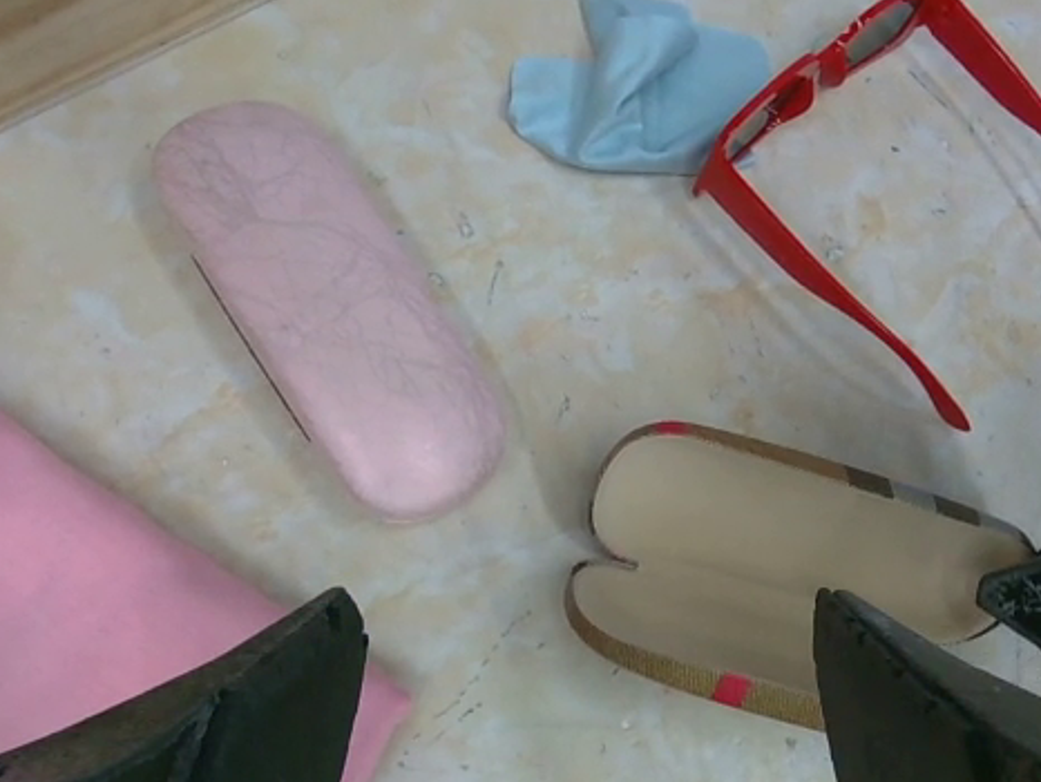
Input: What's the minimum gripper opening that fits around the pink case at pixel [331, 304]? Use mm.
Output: 61
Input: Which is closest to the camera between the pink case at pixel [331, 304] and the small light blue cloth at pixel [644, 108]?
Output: pink case
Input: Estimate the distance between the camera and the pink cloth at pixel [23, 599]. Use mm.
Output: 255
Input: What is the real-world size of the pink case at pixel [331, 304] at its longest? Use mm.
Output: 156
